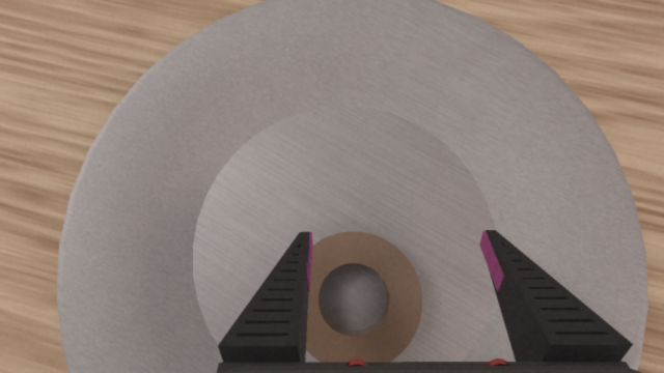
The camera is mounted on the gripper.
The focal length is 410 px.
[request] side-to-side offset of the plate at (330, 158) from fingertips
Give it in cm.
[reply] I need to move sideways to line up with the plate at (330, 158), and the move is 2.5 cm left.
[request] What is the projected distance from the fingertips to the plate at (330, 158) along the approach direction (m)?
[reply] The axial distance from the jaws to the plate at (330, 158) is 0.074 m.
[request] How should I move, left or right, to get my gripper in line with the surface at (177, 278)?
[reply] The surface at (177, 278) lies to the gripper's left.
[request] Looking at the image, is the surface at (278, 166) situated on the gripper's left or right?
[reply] The surface at (278, 166) lies to the gripper's left.
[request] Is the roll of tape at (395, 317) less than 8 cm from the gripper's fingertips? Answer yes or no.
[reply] yes
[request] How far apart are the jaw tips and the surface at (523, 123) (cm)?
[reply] From the fingertips, the distance to the surface at (523, 123) comes to 10.2 cm.
